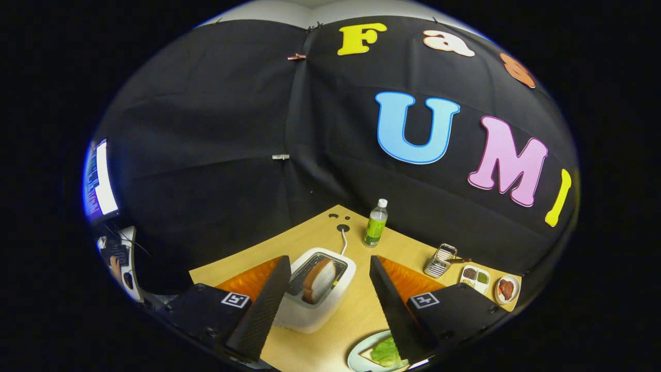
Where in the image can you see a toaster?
[316,295]

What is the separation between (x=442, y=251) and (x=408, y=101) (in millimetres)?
652

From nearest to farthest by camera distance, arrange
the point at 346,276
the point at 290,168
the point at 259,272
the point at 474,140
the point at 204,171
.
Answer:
the point at 259,272
the point at 346,276
the point at 474,140
the point at 204,171
the point at 290,168

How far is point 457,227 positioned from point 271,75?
1.231 metres

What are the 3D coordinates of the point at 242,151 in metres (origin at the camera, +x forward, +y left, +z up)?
(0.727, 0.453, 0.236)

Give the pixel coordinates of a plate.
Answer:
(354, 355)

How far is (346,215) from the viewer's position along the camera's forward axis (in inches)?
31.33

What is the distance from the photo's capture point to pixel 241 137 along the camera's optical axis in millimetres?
696

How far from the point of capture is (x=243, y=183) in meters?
0.784

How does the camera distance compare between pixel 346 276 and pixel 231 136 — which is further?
pixel 231 136

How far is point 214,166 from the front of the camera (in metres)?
0.635

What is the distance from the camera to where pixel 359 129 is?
699 millimetres

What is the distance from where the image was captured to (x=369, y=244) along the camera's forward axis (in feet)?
1.936

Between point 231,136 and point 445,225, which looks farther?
point 231,136

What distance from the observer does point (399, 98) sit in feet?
1.765

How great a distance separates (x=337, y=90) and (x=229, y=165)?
67.2 cm

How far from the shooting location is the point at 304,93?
803mm

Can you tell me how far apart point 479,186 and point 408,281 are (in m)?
0.609

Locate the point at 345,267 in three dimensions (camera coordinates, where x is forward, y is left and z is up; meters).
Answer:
(0.310, -0.021, -0.174)
